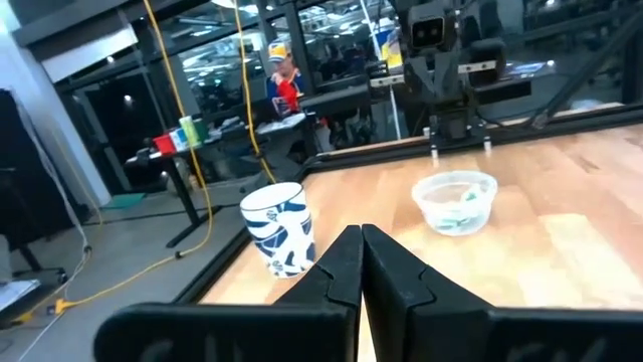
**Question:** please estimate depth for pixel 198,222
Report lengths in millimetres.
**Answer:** 3165 mm.

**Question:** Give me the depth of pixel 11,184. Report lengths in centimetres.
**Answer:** 311.8 cm.

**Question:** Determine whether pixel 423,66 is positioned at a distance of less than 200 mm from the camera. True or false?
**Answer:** False.

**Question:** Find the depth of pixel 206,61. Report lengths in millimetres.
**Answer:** 3676 mm.

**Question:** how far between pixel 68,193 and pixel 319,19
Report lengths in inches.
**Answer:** 146.6 in.

